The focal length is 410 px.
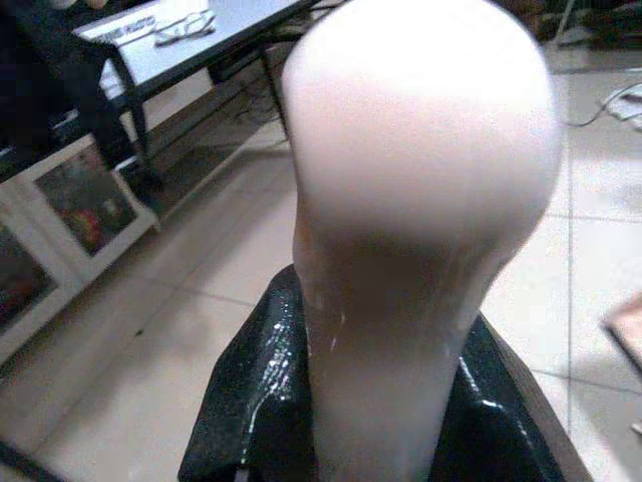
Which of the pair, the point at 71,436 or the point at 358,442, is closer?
the point at 358,442

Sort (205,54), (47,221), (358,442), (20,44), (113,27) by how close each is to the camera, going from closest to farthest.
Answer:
(358,442)
(20,44)
(205,54)
(113,27)
(47,221)

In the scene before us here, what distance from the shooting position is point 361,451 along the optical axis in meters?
0.058

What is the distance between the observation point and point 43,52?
418mm

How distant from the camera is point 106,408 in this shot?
0.894 m

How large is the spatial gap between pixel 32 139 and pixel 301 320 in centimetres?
50.8

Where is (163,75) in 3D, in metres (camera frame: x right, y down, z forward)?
(-0.233, -0.243, 0.594)

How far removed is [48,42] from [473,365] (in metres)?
0.521

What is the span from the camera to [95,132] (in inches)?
18.41

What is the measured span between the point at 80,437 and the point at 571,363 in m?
1.004

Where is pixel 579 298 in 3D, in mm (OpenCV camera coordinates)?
(542, 119, 853)

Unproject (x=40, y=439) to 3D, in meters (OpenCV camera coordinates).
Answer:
(-0.604, 0.423, 0.875)

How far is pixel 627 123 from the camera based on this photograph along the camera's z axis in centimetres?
123.9

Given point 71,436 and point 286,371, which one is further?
point 71,436

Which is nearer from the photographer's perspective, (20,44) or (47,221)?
(20,44)

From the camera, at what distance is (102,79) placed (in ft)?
1.836

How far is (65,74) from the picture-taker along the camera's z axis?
17.19 inches

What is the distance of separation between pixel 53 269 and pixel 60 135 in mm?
799

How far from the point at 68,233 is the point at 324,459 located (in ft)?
4.239

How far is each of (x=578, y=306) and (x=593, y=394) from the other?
7.24 inches

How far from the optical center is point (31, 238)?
41.85 inches

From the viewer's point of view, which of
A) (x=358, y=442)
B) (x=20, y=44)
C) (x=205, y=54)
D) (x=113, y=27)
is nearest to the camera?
(x=358, y=442)

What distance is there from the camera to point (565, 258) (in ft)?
3.041
